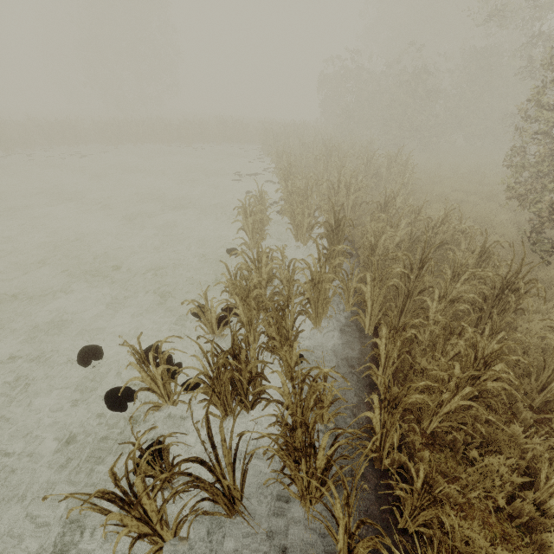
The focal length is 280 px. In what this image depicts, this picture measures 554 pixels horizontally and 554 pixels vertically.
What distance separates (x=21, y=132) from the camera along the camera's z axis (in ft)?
65.6

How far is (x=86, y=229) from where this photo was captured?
1044cm

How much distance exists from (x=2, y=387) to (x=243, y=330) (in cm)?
442

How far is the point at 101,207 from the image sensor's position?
40.2 ft

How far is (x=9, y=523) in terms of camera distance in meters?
3.42

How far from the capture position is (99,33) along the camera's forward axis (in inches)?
1184

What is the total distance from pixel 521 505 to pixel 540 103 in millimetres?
8714

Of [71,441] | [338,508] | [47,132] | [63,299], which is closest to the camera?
[338,508]

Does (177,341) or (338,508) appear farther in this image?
(177,341)

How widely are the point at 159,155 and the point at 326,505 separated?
22.9m

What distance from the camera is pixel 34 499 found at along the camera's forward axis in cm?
361

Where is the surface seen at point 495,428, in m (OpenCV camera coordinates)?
(2.97, 2.06, 3.76)

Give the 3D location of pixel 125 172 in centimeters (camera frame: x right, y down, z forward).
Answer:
(-915, -628, 1669)

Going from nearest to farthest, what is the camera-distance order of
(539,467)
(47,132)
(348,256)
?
1. (539,467)
2. (348,256)
3. (47,132)

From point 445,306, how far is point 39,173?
70.4ft

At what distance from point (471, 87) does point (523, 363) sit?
20.1 meters

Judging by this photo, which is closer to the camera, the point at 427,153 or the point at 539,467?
the point at 539,467

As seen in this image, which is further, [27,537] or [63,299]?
[63,299]

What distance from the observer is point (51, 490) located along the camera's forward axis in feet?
12.1

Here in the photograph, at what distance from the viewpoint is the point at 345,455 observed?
2719 mm

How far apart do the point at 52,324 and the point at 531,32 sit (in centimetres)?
2731

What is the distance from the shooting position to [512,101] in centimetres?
1745

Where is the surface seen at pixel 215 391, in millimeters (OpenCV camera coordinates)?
(-863, 1600, 3863)
